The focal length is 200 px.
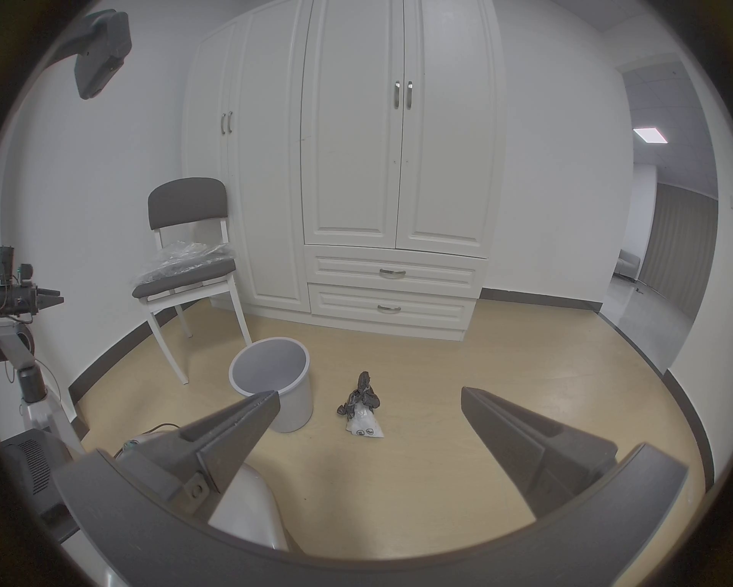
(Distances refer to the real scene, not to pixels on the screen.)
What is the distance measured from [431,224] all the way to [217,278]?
32.42 inches

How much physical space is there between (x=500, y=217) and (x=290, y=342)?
142.1 centimetres

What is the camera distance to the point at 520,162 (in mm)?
936

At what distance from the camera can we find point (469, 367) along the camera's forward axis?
79.7 centimetres

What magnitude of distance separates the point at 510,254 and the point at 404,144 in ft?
3.625

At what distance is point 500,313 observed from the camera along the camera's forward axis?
1208mm

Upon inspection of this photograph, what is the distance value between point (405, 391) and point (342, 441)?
11.50 inches

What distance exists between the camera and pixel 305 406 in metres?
0.517

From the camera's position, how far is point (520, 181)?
0.991 metres

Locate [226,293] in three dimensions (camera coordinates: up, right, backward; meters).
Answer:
(0.002, -0.865, -1.071)

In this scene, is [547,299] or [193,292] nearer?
[193,292]

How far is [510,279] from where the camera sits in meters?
1.290

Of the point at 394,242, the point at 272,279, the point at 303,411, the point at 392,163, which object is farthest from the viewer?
the point at 272,279

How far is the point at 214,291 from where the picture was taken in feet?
1.976

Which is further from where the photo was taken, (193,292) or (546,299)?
(546,299)

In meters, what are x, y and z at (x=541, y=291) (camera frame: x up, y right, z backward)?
(0.021, 1.399, -1.266)

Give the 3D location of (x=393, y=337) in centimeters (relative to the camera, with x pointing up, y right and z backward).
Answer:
(-22.1, 13.8, -98.8)

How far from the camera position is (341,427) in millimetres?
558

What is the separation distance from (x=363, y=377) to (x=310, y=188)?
0.729m

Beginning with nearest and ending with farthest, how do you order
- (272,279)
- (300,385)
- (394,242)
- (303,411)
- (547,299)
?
(300,385) → (303,411) → (394,242) → (272,279) → (547,299)

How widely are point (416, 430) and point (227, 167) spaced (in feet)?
4.388

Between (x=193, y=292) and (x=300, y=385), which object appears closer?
(x=300, y=385)

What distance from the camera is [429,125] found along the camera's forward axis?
0.564 meters
